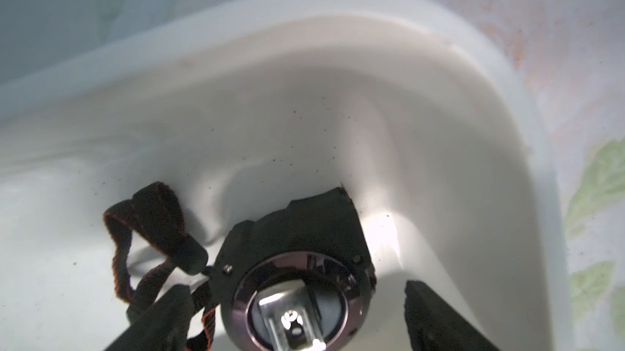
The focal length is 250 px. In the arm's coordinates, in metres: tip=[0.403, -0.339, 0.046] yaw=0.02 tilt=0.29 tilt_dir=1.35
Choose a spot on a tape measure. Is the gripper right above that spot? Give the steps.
Tape measure: pixel (296, 253)
Spot straight below the gripper: (297, 286)
Gap right in the image ≈ -0.001 m
Gap up in the image ≈ 0.015 m
Image right, in the arm's axes = (cos(yaw), sin(yaw)) = (cos(0.02), sin(0.02)) = (1.000, 0.020)
Image up, in the arm's axes = (-sin(yaw), cos(yaw)) = (-0.020, 1.000)
Move = gap right × image right + gap up × image up = -0.001 × (1.000, 0.020) + 0.015 × (-0.020, 1.000) = (-0.001, 0.015) m
New position = tip + move = (0.403, -0.339) + (-0.001, 0.015) = (0.402, -0.324) m
Distance to move = √((-0.001)² + 0.015²) = 0.015 m
Lined up (within 0.02 m)? 0.015 < 0.02, so yes
